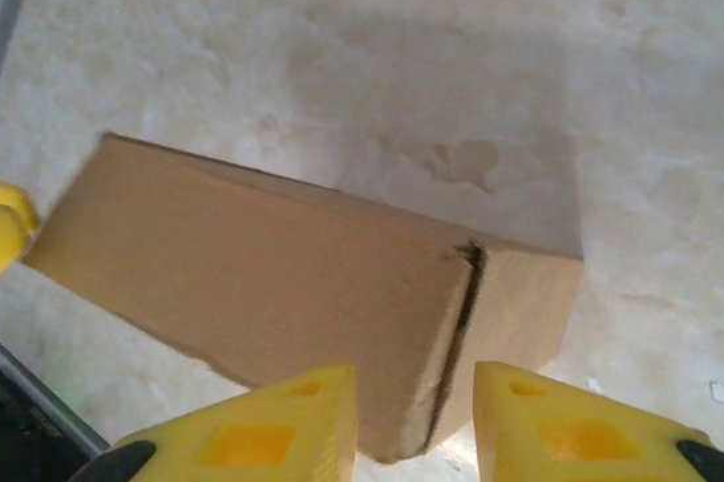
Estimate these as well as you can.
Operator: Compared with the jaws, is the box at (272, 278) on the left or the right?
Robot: left
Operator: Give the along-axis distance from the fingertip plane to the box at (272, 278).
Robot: roughly 46 mm
